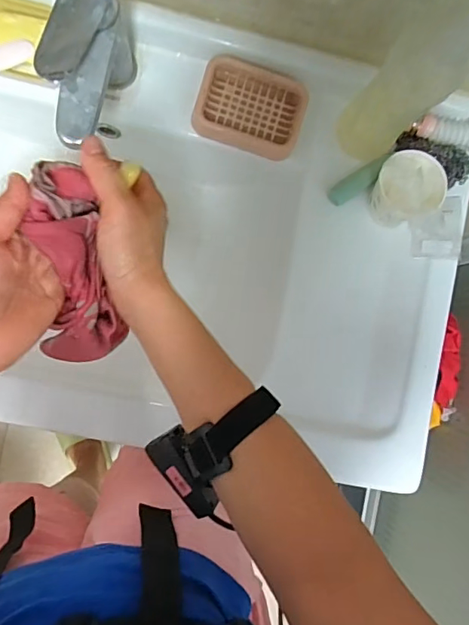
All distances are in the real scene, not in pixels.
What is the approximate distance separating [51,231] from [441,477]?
3.307 feet

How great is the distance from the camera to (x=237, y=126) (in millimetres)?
572

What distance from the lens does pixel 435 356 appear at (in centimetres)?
58.1

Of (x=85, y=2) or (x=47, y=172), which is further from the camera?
(x=85, y=2)

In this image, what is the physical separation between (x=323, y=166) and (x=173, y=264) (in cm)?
25.2

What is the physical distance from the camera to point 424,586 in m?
1.095

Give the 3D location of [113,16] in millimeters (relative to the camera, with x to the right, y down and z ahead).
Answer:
(-110, -270, 447)

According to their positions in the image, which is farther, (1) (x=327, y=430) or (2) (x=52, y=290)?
(1) (x=327, y=430)

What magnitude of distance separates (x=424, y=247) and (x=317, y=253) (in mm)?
128

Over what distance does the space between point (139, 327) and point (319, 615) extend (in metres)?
0.219

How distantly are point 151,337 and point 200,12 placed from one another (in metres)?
0.396

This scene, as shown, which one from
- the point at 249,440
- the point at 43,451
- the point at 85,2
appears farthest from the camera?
the point at 43,451

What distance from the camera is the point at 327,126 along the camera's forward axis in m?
0.591

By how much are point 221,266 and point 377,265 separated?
0.676ft

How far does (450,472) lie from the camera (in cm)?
103.8

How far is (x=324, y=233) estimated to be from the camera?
23.22 inches

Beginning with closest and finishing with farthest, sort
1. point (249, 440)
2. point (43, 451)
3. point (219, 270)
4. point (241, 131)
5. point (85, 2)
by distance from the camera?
point (249, 440), point (85, 2), point (241, 131), point (219, 270), point (43, 451)

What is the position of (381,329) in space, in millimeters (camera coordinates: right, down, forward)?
(176, 20, 586)

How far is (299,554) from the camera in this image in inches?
11.98

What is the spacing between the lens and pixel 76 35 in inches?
16.63

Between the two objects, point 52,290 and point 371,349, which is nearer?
point 52,290

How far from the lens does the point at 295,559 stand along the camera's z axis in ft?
1.002

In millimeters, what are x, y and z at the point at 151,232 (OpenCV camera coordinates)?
(-63, -61, 371)
